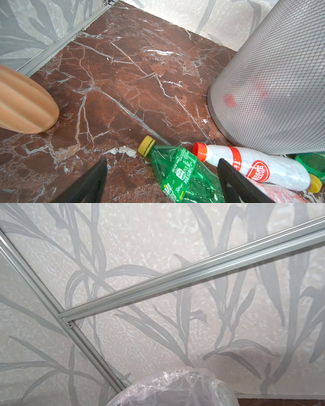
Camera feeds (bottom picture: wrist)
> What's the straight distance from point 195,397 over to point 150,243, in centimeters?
32.7
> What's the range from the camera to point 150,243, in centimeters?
48.7
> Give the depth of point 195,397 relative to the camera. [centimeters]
33.0
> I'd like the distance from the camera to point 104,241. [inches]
21.5
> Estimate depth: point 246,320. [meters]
0.464
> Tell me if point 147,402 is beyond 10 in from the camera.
yes
